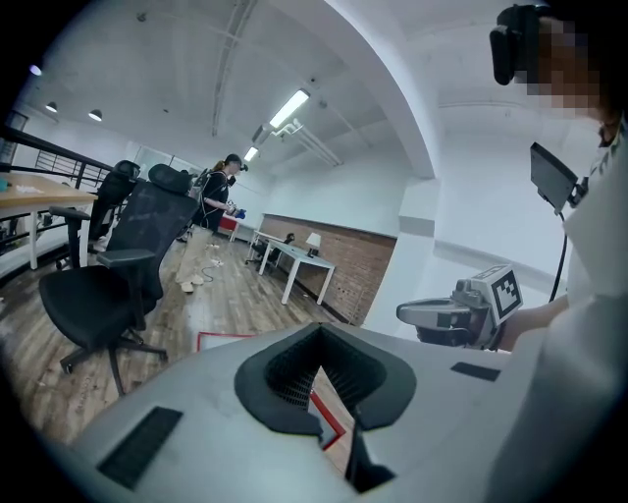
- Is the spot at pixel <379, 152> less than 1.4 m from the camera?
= no
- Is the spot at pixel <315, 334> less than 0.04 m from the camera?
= no
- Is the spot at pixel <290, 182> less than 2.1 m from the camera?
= no
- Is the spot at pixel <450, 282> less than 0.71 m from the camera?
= no
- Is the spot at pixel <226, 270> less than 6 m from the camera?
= yes
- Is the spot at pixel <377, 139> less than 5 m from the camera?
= yes
